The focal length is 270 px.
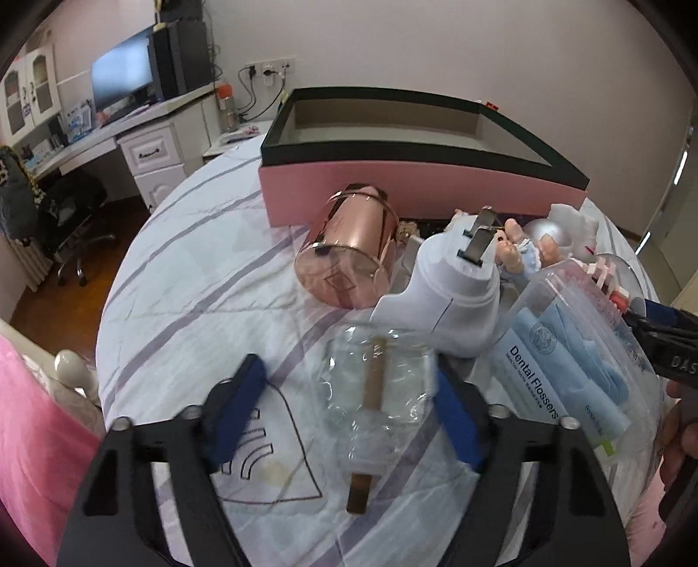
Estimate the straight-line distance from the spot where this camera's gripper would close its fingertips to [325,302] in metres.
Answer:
0.029

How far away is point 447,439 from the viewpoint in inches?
3.60

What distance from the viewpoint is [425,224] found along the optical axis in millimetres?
174

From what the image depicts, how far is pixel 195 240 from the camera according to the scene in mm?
167

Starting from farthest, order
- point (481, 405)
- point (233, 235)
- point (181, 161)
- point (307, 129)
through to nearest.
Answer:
point (181, 161) → point (307, 129) → point (233, 235) → point (481, 405)

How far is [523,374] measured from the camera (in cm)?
9.4

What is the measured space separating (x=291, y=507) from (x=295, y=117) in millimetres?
383

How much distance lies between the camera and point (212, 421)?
0.221ft

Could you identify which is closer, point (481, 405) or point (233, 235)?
point (481, 405)

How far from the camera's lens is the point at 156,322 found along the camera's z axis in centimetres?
12.4

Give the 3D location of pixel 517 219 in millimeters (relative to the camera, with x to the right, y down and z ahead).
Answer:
(141, -55, 179)

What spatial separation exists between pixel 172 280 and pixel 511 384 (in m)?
0.195

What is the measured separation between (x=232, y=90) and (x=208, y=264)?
1397 mm

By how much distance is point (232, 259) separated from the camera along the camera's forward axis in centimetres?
15.6

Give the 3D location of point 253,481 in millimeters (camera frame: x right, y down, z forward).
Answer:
(-35, 76, 80)

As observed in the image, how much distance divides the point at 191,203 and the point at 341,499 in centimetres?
23.5

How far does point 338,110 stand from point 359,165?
0.748 ft

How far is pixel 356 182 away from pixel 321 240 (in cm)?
6.7

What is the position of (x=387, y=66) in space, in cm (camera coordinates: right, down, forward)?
(21.5, -106.2, 95.7)

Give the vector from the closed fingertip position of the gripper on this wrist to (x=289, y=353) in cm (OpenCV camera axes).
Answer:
(-2.4, -0.5, -1.3)

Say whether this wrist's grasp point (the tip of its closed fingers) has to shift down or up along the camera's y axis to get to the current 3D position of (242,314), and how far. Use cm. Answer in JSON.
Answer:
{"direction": "up", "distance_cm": 2.1}

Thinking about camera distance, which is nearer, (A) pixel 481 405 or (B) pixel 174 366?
(A) pixel 481 405

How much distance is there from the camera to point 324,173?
15.5 centimetres

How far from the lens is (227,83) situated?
0.973 metres

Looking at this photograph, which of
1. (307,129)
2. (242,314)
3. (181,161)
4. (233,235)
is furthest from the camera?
(181,161)

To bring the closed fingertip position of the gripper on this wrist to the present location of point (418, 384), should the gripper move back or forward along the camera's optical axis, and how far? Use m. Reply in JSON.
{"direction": "back", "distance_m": 0.038}
